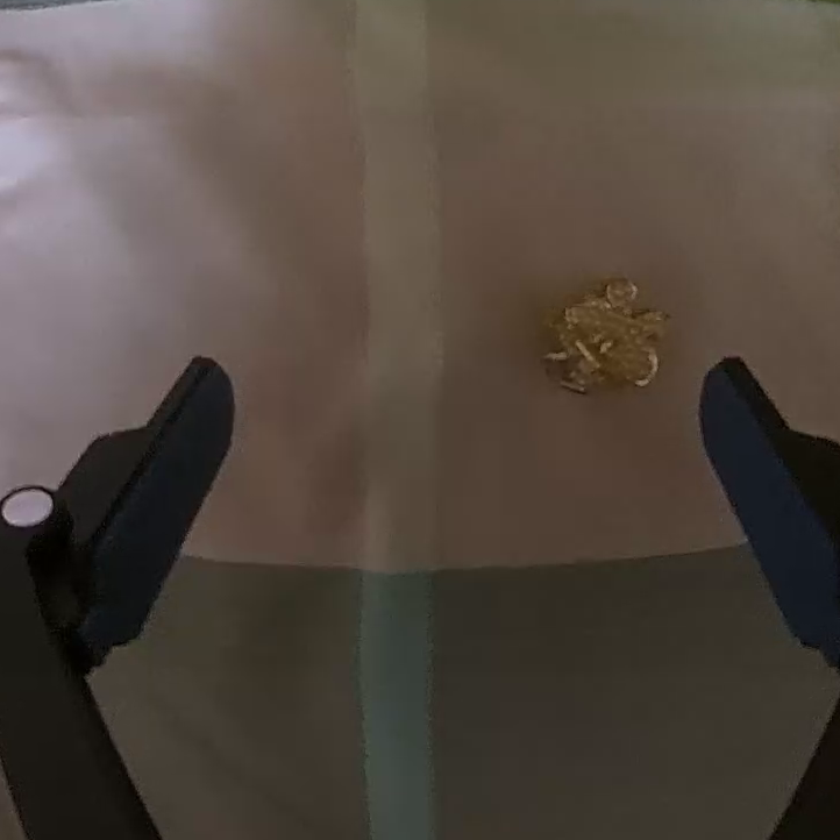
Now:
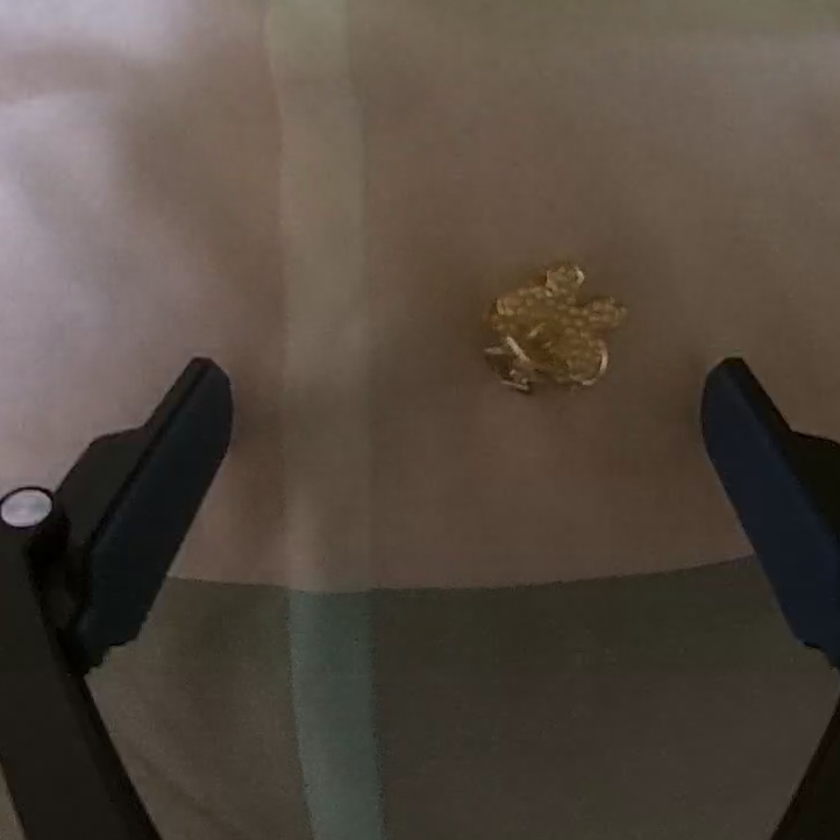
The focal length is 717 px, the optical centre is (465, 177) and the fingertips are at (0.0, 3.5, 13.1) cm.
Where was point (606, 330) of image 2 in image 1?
[656, 338]
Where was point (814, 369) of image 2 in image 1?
[827, 376]
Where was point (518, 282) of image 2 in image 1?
[581, 295]
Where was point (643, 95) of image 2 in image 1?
[685, 135]
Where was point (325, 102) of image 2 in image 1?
[404, 133]
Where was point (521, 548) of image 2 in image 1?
[575, 531]
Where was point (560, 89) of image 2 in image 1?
[613, 127]
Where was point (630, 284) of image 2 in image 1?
[670, 298]
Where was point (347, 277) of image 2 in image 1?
[423, 289]
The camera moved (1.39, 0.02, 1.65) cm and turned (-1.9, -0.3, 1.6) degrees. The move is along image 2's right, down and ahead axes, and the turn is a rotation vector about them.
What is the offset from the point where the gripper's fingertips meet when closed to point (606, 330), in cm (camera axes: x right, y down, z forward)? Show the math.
Match in image 1: (656, 338)
Lens distortion: too large to triangulate
Depth by eye ~ 11.7 cm
Right of the camera = (x - centre x) * depth / focal length = (606 - 465) * 11.7 / 717 = 2.3 cm
Down from the camera = (y - centre y) * depth / focal length = (330 - 177) * 11.7 / 717 = 2.5 cm
Offset = (right, down, depth) - fingertips = (2.3, 2.5, 11.7) - (0.0, 3.5, 13.1) = (2.3, -1.0, -1.4) cm
Between the fingers? maybe
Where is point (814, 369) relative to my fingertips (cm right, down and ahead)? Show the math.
Match in image 1: (827, 376)
Lens distortion: too large to triangulate
Depth by eye ~ 12.0 cm
Right of the camera ~ 6.6 cm
Down from the camera ~ 3.6 cm
Offset = (right, down, depth) - fingertips = (6.6, 3.6, 12.0) - (0.0, 3.5, 13.1) = (6.6, 0.1, -1.1) cm
Between the fingers? no
